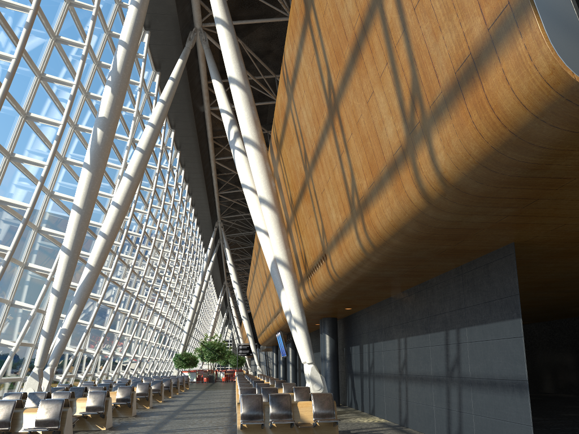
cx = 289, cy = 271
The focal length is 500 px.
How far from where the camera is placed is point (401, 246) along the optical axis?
7.17m

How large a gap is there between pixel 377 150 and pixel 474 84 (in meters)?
2.39

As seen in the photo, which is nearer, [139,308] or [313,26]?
[313,26]

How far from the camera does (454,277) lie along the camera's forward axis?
875 cm

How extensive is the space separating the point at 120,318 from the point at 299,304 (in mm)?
16112

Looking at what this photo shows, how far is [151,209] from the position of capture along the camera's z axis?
90.3 feet

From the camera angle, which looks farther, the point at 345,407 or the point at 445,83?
the point at 345,407

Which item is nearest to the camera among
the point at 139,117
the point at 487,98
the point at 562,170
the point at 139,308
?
the point at 487,98

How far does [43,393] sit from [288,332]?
47.7ft

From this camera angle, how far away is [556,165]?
4248mm

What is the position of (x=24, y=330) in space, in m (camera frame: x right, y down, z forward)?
(-7.37, 1.66, 13.87)

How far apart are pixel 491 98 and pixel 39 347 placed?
1289 cm

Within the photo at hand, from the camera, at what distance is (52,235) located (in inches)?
571

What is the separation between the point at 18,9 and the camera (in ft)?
32.6

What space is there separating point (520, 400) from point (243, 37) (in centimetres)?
2235

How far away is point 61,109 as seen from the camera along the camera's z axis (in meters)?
14.1

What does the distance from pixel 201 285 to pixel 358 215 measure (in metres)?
38.7

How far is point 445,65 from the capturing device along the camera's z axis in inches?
174

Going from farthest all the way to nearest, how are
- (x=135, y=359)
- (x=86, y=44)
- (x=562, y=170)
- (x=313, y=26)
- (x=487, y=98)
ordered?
1. (x=135, y=359)
2. (x=86, y=44)
3. (x=313, y=26)
4. (x=562, y=170)
5. (x=487, y=98)

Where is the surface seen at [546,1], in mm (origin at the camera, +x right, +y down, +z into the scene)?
(1690, -1775, 3279)

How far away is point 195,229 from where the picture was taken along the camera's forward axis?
4245 cm

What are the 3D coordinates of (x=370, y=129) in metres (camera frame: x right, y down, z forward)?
(1.05, -1.85, 6.50)

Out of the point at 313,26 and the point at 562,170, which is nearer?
the point at 562,170
